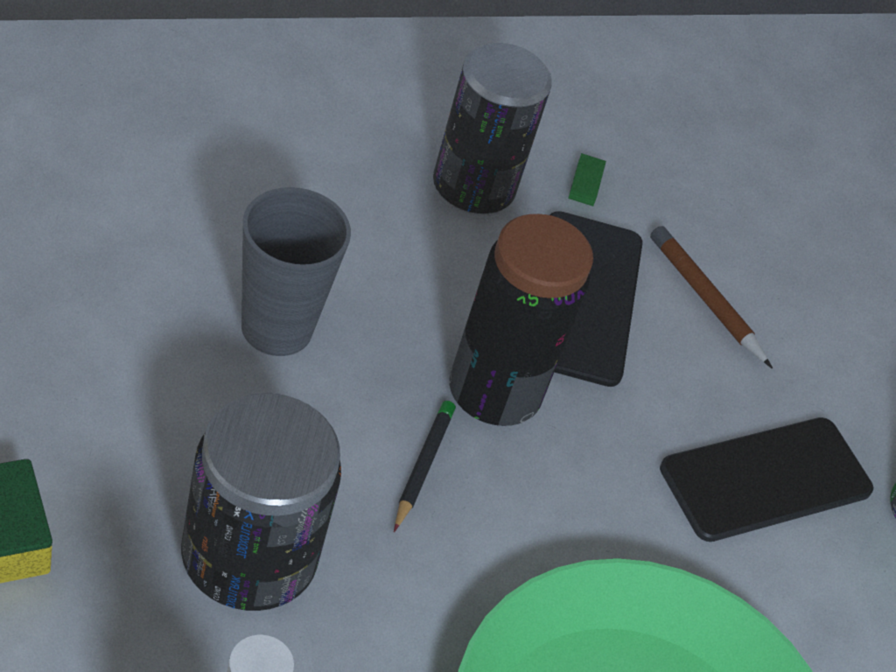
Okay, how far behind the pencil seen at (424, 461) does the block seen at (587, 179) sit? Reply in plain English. 0.20 meters.
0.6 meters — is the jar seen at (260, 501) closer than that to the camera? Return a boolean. False
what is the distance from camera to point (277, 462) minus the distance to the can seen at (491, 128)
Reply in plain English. About -0.26 meters.
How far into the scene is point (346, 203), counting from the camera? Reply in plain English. Maybe 1.36 meters.
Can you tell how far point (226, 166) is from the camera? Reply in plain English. 1.35 meters or so.
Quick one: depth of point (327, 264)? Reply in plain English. Approximately 1.17 meters.
